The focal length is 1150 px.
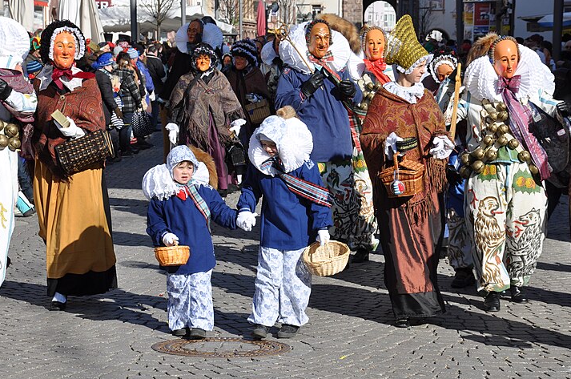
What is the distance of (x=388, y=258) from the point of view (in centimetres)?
770

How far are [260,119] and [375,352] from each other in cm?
706

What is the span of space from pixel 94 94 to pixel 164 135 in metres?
5.21

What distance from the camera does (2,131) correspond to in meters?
8.38

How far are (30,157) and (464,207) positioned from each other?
3178 millimetres

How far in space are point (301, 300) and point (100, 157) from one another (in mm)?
1852

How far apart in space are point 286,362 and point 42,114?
2743 millimetres

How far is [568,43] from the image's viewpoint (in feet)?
66.1

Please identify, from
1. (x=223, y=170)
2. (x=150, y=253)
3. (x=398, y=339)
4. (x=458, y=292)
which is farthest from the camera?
(x=223, y=170)

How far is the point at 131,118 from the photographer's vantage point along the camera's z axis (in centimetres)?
1991

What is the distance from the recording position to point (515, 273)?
8377 millimetres

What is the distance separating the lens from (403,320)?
25.1ft

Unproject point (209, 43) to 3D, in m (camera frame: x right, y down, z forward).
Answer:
(-0.86, -1.65, 13.03)

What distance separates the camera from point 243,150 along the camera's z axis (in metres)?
12.3

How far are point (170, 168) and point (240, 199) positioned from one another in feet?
1.56

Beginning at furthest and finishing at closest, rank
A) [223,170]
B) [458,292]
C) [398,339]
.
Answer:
[223,170] > [458,292] > [398,339]

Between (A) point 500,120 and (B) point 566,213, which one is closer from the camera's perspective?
(A) point 500,120

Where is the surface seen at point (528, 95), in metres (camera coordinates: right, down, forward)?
(1.72, -0.66, 8.15)

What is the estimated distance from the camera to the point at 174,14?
30853 mm

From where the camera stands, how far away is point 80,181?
817cm

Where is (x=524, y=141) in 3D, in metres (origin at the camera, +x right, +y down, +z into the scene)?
(1.68, -0.34, 8.12)

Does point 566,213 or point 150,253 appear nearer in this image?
point 150,253
